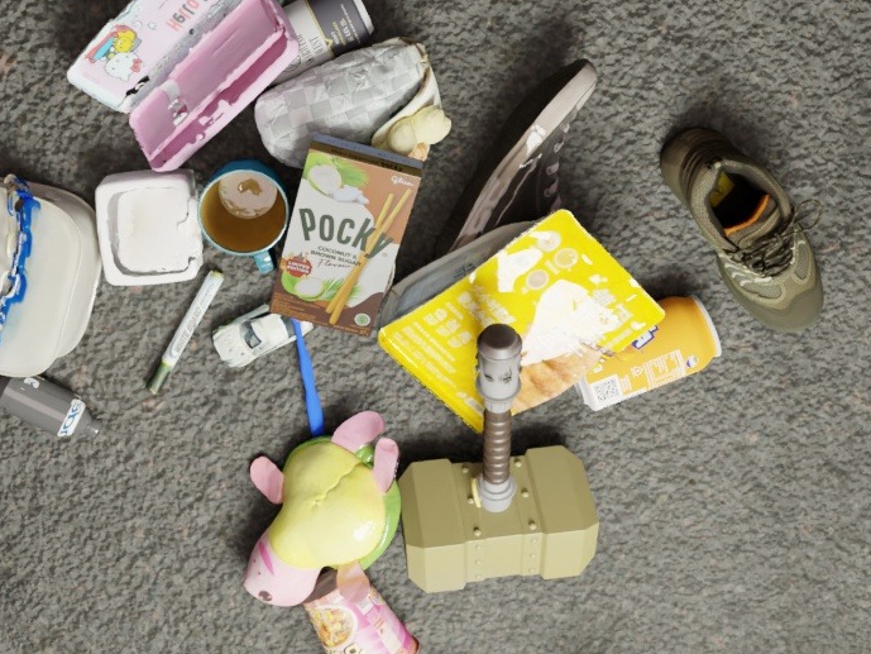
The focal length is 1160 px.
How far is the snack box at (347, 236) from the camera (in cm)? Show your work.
Opposite edges: (369, 146), (322, 324)
Real size ≈ 17.0 cm
Size in the image = √((369 − 322)² + (324 − 146)²) = 184 px
Distance from the camera = focal length × real size / size in the image = 1160 × 17.0 / 184 = 107.2 cm
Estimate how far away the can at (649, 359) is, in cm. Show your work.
Opposite edges: (576, 386), (715, 330)
Real size ≈ 15.1 cm
Size in the image = √((715 − 576)² + (386 − 330)²) = 150 px
Distance from the camera = focal length × real size / size in the image = 1160 × 15.1 / 150 = 116.8 cm
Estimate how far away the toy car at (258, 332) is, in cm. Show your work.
Opposite edges: (217, 355), (286, 319)
Real size ≈ 7.8 cm
Size in the image = √((286 − 217)² + (355 − 319)²) = 78 px
Distance from the camera = focal length × real size / size in the image = 1160 × 7.8 / 78 = 116.0 cm
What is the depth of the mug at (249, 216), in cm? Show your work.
Opposite edges: (260, 163), (261, 272)
Real size ≈ 10.5 cm
Size in the image = √((261 − 260)² + (272 − 163)²) = 109 px
Distance from the camera = focal length × real size / size in the image = 1160 × 10.5 / 109 = 111.7 cm
